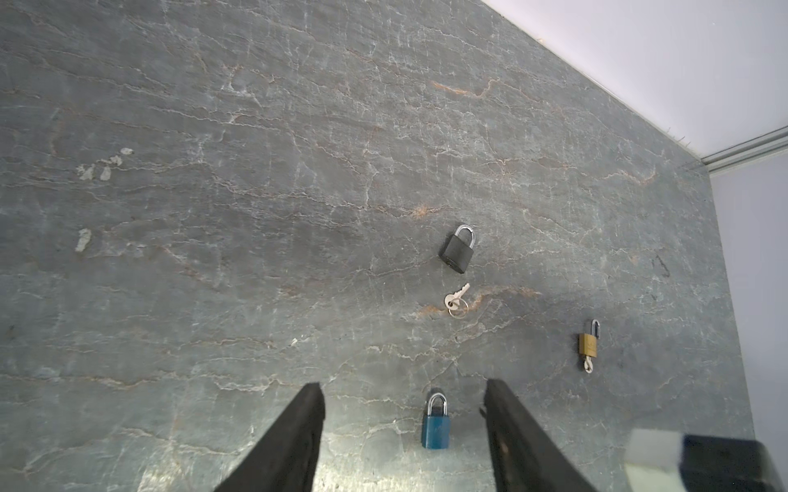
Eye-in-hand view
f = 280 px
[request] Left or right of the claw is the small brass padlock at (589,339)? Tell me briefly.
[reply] The answer is right.
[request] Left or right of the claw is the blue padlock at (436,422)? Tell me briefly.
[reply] The answer is right.
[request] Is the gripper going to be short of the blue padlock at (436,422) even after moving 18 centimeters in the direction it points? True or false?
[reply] False
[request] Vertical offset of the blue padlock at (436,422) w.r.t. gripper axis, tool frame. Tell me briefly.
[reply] You need 16.4 centimeters down.
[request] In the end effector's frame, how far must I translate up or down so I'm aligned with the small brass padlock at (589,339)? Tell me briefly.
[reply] It's 17.3 centimeters down.
